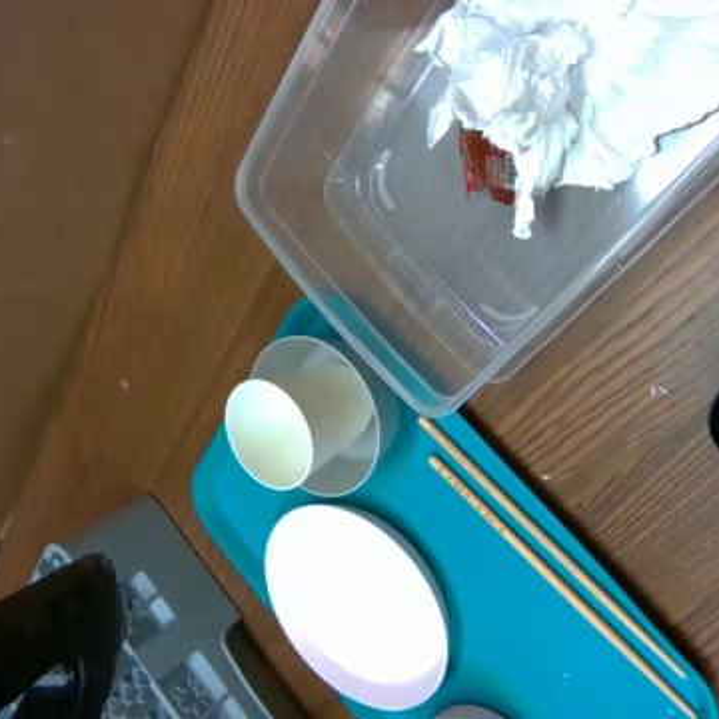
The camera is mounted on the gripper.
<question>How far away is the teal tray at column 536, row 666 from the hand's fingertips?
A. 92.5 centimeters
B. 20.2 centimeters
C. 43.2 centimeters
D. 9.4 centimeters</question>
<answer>C</answer>
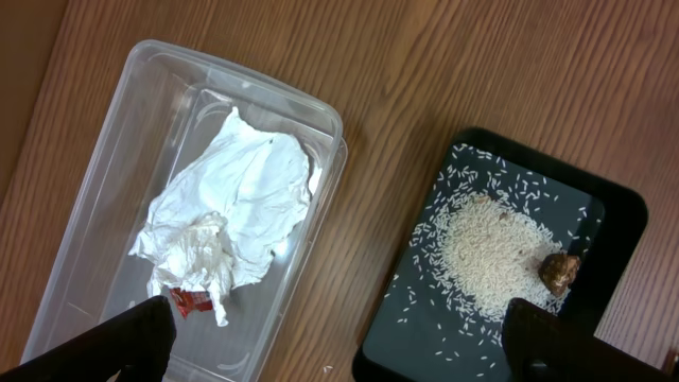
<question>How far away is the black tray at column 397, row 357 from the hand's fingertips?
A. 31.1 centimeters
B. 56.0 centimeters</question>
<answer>A</answer>
